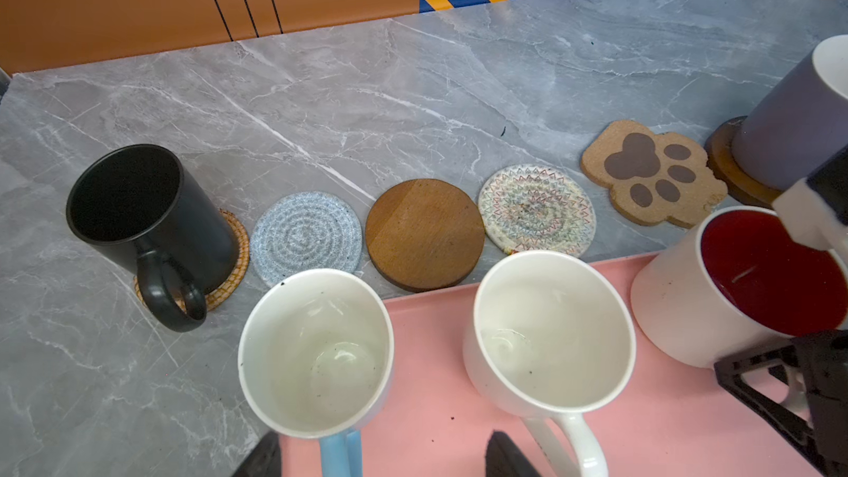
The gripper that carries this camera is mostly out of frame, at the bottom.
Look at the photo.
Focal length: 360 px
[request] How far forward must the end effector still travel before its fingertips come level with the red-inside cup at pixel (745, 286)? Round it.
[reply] 15cm
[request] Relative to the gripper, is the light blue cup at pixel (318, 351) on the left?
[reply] yes
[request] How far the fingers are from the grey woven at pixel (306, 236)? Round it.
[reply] 26cm
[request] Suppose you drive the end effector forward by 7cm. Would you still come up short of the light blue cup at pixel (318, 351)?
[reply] yes
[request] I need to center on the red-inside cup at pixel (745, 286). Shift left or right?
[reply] right
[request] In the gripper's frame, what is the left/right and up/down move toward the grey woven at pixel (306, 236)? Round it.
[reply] 7cm to the left, 5cm down
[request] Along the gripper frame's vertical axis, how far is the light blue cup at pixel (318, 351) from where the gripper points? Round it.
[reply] 11cm down
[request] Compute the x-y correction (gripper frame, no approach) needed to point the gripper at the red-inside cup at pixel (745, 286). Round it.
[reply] 26cm to the right, 5cm down
